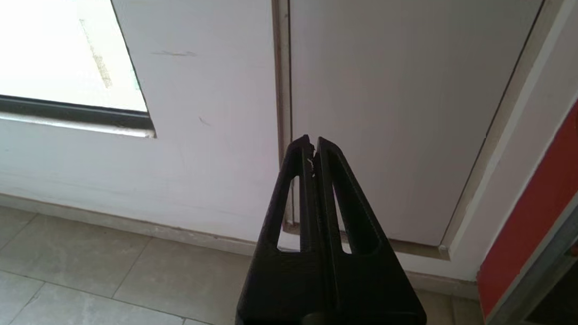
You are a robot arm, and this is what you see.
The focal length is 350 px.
### How far apart are point (x=469, y=204) and point (x=185, y=87) in real space, point to point (feet)?
2.8 ft or so.

### I want to know how far point (x=3, y=99) is from the camera. Measure in feet.
Looks like 4.0 ft.

### How far would I have to move to get from point (x=3, y=99) to point (x=57, y=43) in a straight line (feet)?
Just about 1.3 ft.

